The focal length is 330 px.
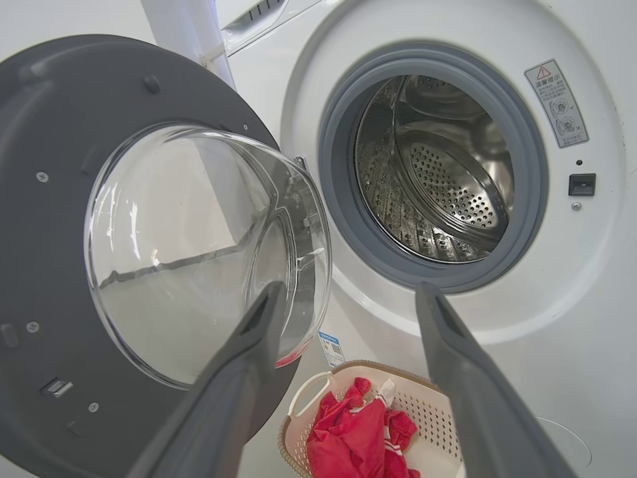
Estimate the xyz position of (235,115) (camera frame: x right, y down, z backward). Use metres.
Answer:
(-0.097, -0.145, -0.384)

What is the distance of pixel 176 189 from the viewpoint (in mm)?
290

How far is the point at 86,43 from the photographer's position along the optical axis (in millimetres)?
258

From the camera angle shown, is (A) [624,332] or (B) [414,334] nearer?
(A) [624,332]

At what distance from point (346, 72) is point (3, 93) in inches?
13.09

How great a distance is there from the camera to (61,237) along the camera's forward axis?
227 mm

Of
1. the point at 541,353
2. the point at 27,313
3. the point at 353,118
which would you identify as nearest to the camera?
the point at 27,313

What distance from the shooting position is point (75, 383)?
0.221 metres

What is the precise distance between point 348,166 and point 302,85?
5.38 inches

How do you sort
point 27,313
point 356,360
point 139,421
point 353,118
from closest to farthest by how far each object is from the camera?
point 27,313 < point 139,421 < point 353,118 < point 356,360

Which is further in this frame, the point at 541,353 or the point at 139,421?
the point at 541,353

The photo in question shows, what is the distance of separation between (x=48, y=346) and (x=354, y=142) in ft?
1.428

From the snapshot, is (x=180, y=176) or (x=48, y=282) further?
(x=180, y=176)

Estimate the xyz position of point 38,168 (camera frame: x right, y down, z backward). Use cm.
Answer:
(-18.6, -4.7, -22.1)

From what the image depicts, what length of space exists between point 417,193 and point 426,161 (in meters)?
0.074

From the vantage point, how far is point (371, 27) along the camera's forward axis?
35.7 cm

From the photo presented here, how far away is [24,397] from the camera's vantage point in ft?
0.646

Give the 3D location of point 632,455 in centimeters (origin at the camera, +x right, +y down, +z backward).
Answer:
(36.1, 25.2, -33.7)

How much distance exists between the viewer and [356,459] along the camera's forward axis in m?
0.449

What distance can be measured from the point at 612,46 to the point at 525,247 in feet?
0.662

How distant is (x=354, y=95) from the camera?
0.415 metres

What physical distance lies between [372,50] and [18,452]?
464 mm

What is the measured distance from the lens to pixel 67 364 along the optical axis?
21.9 centimetres
